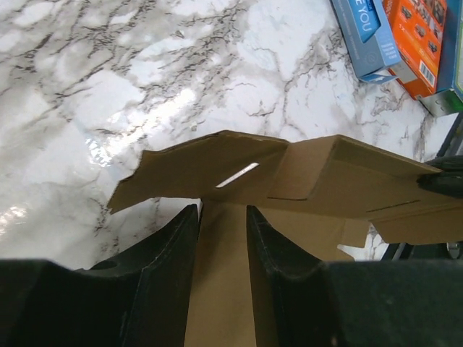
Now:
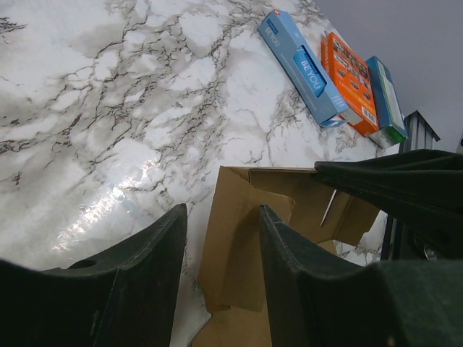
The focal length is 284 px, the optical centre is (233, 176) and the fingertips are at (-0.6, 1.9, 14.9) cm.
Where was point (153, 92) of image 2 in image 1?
[148, 14]
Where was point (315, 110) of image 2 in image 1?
[357, 60]
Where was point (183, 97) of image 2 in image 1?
[187, 25]
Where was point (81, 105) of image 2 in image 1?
[52, 23]
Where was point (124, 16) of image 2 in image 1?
out of view
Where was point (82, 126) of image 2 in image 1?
[51, 50]
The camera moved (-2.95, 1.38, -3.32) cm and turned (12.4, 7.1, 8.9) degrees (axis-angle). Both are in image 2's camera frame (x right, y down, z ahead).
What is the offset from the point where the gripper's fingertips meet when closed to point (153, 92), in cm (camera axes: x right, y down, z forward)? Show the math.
In image 1: (148, 14)
Lens distortion: small
With the camera's turn undone = (148, 14) rotated by (-12.4, -7.1, -8.9) degrees = (99, 98)
Disparity in x = 99 − 153 = -54 px
Pixels from centre = 99 − 233 = -134 px
Depth = (focal length × move right − pixels from centre × move ahead) ÷ disparity = (284 × (-2.95) − (-134) × (-3.32)) ÷ (-54) = (-837.8 − 444.88) ÷ (-54) = -1282.68 ÷ (-54) = 23.8 cm
Right of the camera = (x − centre x) × depth ÷ focal length = (153 − 233) × 23.8 ÷ 284 = -6.7 cm
Down from the camera = (y − centre y) × depth ÷ focal length = (92 − 176) × 23.8 ÷ 284 = -7.0 cm
From the fingertips = (right, down, depth) − fingertips = (-6.7, -7.0, 23.8) − (-0.6, 1.9, 14.9) = (-6.1, -8.9, 8.9) cm
Between the fingers? no
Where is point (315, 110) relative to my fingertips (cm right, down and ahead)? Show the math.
In image 1: (357, 60)
Lens distortion: small
With the camera's turn undone = (357, 60) rotated by (-12.4, -7.1, -8.9) degrees = (298, 117)
Disparity in x = 298 − 315 = -17 px
Pixels from centre = 298 − 233 = 65 px
Depth = (focal length × move right − pixels from centre × move ahead) ÷ disparity = (284 × (-2.95) − 65 × (-3.32)) ÷ (-17) = (-837.8 − (-215.8)) ÷ (-17) = -622 ÷ (-17) = 36.6 cm
Right of the camera = (x − centre x) × depth ÷ focal length = (315 − 233) × 36.6 ÷ 284 = 10.6 cm
Down from the camera = (y − centre y) × depth ÷ focal length = (110 − 176) × 36.6 ÷ 284 = -8.5 cm
From the fingertips = (right, down, depth) − fingertips = (10.6, -8.5, 36.6) − (-0.6, 1.9, 14.9) = (11.2, -10.4, 21.7) cm
Between the fingers? no
